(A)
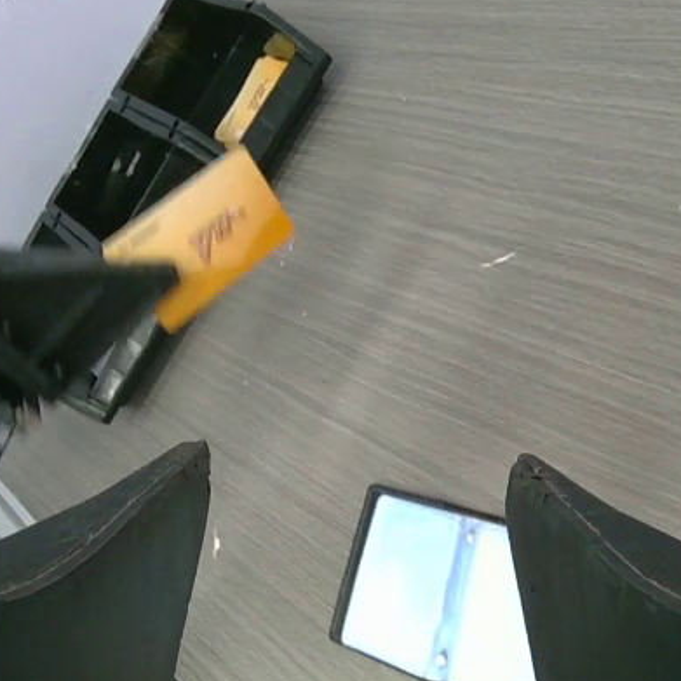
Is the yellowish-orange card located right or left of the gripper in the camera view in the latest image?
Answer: Left
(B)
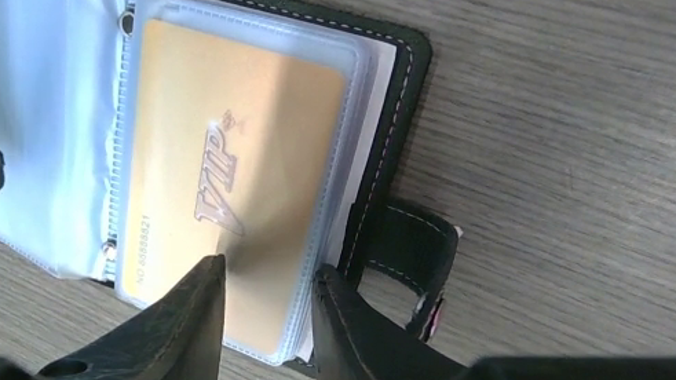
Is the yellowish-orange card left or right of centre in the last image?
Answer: Left
